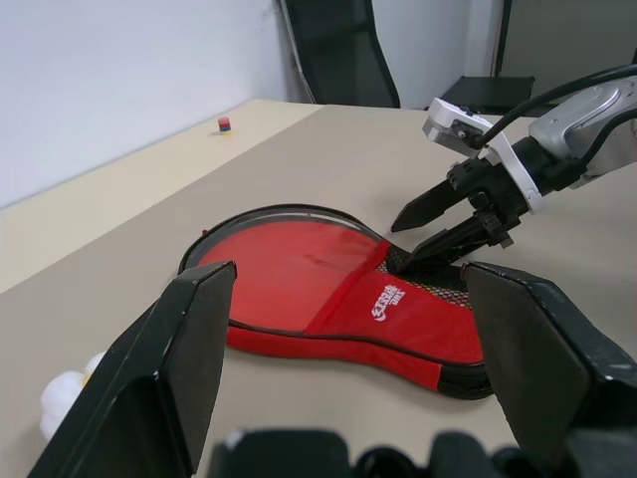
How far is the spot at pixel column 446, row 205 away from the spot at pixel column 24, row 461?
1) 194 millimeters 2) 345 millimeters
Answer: 2
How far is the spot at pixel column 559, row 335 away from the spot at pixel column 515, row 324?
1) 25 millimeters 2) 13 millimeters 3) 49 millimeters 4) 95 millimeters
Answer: 2
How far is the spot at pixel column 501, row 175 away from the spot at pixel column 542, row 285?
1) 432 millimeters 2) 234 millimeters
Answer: 2
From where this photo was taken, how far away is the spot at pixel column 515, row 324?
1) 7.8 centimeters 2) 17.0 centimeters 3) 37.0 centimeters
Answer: 1
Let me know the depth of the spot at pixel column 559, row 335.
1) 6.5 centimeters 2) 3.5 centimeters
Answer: 1
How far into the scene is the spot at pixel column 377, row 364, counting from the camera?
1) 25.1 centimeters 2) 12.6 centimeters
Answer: 1
